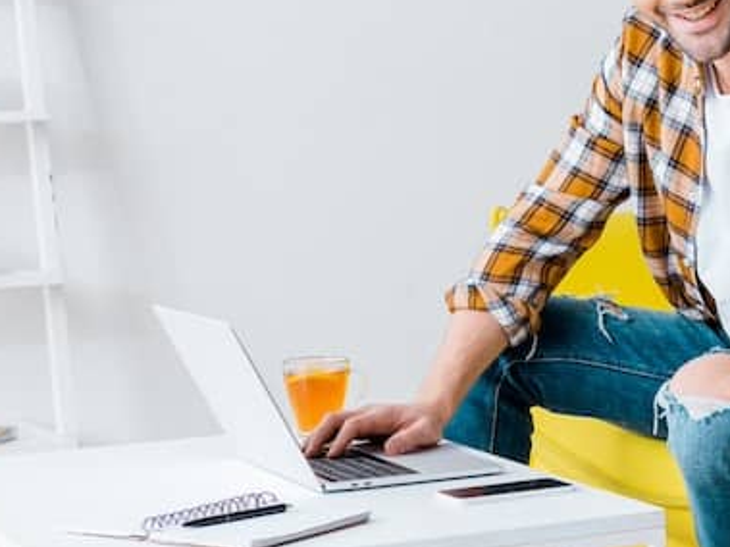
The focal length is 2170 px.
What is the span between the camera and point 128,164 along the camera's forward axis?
3.83 m

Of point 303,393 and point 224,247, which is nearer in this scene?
point 303,393

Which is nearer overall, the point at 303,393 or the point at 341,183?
the point at 303,393

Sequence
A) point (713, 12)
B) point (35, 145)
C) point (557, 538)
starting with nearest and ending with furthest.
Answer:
point (557, 538), point (713, 12), point (35, 145)

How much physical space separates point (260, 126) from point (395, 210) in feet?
0.97

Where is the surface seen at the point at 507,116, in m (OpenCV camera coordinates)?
(0.27, -0.29, 4.06)

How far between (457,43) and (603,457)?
154 cm

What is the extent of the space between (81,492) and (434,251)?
6.56 feet

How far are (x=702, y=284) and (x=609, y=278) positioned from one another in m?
0.70

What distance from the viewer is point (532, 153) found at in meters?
4.09

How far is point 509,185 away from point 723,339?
170 centimetres

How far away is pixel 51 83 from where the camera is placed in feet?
12.5

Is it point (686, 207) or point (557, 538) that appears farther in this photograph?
point (686, 207)

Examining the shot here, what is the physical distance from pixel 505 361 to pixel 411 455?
273 mm

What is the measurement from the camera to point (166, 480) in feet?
6.98

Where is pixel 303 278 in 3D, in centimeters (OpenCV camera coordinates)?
(-11, 1, 394)

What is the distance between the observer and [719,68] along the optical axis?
2322 mm

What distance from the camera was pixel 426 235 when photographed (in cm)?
402

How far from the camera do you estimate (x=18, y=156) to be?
3.78 m

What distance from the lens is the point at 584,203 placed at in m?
2.44

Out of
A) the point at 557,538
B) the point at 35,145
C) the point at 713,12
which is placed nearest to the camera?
the point at 557,538

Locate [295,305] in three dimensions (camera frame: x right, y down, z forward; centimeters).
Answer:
(-12, 6, 393)

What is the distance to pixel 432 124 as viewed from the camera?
4.01 m
